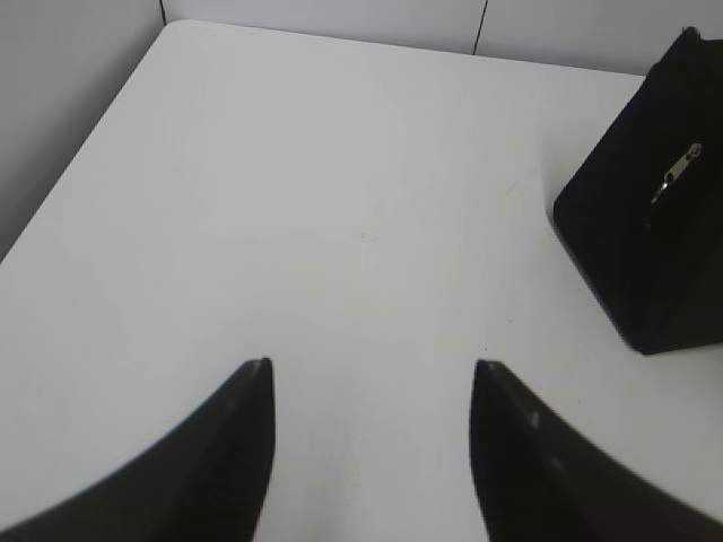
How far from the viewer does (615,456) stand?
36.5cm

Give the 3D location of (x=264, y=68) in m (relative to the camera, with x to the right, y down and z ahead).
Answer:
(-0.109, -0.208, 0.630)

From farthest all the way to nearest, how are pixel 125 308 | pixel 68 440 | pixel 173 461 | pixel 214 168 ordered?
pixel 214 168
pixel 125 308
pixel 68 440
pixel 173 461

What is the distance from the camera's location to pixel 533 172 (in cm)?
54.6

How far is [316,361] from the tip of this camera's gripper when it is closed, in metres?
0.277

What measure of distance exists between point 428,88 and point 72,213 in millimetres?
388

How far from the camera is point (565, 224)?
0.483 meters

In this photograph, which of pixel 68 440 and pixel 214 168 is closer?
pixel 68 440

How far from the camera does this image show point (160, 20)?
704mm

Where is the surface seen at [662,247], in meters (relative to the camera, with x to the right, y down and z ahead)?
(0.210, -0.003, 0.392)

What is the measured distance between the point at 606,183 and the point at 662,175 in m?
0.051

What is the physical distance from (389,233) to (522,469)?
39.5 centimetres

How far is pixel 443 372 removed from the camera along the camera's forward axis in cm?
39.4

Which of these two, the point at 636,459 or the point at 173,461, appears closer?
the point at 173,461

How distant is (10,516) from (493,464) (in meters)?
0.324

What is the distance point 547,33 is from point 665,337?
43.9cm

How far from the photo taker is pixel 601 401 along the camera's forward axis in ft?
1.279

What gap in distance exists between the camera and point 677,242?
38.1cm

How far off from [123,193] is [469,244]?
0.302 metres

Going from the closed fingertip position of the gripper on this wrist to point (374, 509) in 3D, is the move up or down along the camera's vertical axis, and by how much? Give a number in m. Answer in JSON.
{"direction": "down", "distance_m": 0.121}

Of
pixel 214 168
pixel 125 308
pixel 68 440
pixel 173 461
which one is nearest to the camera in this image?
pixel 173 461

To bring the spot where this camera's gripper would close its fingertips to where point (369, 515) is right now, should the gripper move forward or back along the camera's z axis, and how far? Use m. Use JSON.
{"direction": "forward", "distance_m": 0.208}

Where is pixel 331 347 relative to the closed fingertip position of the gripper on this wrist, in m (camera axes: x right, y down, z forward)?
(-0.024, 0.037, 0.280)

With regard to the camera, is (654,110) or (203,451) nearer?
(203,451)

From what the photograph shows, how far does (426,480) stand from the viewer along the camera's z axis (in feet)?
1.129

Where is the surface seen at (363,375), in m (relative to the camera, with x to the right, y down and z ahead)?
(0.001, 0.086, 0.387)

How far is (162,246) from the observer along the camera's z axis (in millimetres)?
448
